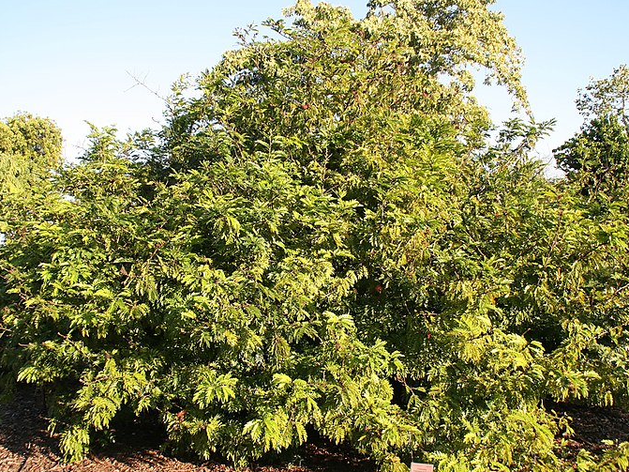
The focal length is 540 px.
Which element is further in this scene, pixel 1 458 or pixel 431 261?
pixel 1 458

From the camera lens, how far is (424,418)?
172 inches

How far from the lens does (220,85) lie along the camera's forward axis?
5944mm

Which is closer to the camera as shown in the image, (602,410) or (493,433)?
(493,433)

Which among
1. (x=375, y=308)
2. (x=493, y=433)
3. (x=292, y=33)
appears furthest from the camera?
(x=292, y=33)

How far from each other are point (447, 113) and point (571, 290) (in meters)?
6.21

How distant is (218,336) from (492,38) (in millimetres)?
14727

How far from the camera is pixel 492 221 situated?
4.94 m

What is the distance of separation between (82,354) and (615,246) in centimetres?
486

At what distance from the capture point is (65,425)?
6343 millimetres

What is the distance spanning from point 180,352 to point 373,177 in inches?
94.6

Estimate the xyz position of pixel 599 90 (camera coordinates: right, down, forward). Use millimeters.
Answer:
(10402, -5305, 19596)

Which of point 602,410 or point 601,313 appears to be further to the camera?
point 602,410

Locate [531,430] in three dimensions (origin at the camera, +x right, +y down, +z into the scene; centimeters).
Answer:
(170, 152, 422)

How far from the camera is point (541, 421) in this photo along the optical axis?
4572 mm

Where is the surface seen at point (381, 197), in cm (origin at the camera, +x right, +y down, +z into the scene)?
(56, -32, 447)

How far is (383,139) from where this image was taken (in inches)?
202

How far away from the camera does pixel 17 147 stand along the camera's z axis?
26070 mm

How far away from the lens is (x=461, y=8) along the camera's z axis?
15640mm

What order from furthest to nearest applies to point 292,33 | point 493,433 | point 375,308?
point 292,33
point 375,308
point 493,433

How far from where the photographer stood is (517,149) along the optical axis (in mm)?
5477

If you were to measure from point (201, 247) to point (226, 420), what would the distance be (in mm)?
1622

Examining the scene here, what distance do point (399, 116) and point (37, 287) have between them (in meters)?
4.15
